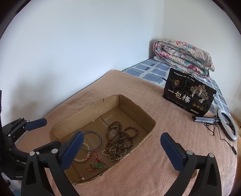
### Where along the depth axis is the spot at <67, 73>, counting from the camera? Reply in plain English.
Roughly 34.0 centimeters from the viewpoint.

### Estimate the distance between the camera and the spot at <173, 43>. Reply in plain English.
Depth: 68.2 centimeters.

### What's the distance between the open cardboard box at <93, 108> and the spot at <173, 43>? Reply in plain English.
Approximately 97.5 centimeters.

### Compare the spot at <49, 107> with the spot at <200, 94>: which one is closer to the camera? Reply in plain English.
Should be the spot at <200, 94>.

